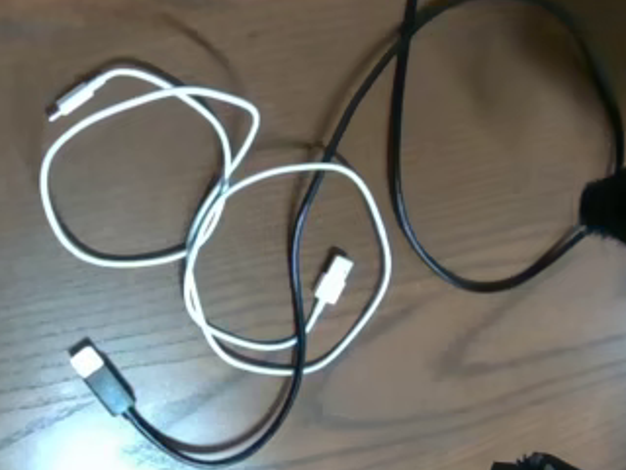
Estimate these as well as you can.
measured depth of the spot at (216, 390): 0.338 m.
the spot at (100, 343) or the spot at (382, 81) farther away: The spot at (382, 81).
the spot at (552, 73) observed depth: 0.409 m.
the spot at (589, 384) distance from viewpoint: 0.456 m.
the spot at (341, 267) depth (from camera): 0.356 m.
straight-line distance the spot at (216, 390) to the spot at (589, 384): 0.263 m.
depth at the spot at (390, 296): 0.379 m.
